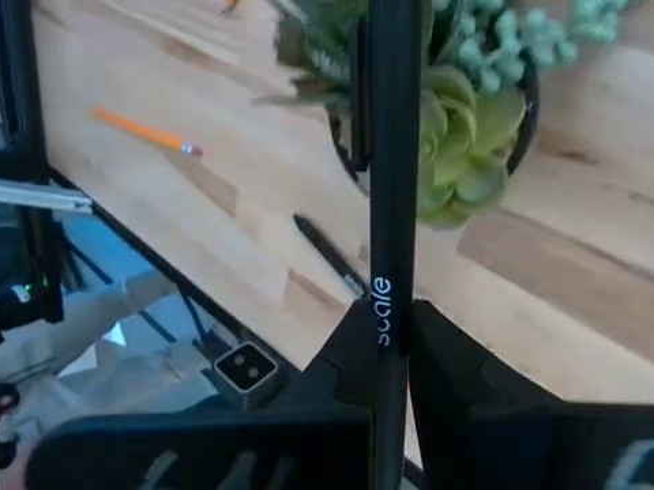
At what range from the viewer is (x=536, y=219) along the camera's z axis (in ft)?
0.766

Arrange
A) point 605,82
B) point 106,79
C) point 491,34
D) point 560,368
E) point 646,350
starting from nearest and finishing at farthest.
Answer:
point 491,34 → point 605,82 → point 646,350 → point 560,368 → point 106,79

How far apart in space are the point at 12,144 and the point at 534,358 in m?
0.650

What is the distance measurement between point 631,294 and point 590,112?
9.6 centimetres

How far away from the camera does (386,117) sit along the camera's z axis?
0.090 meters

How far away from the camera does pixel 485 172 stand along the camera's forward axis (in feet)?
0.572

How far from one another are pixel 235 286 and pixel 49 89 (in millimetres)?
346

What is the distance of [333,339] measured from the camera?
0.269 feet

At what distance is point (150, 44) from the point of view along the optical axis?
0.396m

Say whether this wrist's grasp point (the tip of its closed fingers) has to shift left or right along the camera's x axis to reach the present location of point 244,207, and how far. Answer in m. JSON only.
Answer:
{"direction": "left", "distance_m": 0.087}

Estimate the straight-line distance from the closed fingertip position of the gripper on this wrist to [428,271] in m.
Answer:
0.183

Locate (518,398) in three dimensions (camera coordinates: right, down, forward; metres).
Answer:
(0.027, 0.022, 0.060)

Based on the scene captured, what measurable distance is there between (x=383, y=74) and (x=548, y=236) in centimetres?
18.4

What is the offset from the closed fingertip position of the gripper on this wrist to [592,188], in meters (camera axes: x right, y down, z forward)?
(0.116, -0.047, 0.105)

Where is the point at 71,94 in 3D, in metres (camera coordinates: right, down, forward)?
(-0.286, -0.169, 0.510)

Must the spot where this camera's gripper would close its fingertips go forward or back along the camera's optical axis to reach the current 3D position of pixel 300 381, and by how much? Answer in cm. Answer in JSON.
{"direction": "back", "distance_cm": 4.2}

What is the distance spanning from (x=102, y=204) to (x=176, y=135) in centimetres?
19.3

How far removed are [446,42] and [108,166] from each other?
0.449 meters

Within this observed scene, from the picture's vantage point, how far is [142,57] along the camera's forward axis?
409mm

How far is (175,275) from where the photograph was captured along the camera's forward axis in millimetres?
490

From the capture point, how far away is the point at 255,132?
348 mm

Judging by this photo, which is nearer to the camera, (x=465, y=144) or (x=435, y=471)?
(x=435, y=471)

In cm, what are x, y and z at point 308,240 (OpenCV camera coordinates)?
(-1.3, -0.4, 34.5)

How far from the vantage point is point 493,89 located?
0.166m

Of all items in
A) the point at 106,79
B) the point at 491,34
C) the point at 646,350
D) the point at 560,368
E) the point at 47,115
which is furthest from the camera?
the point at 47,115

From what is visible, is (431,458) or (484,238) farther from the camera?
(484,238)

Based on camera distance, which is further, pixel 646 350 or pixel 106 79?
pixel 106 79
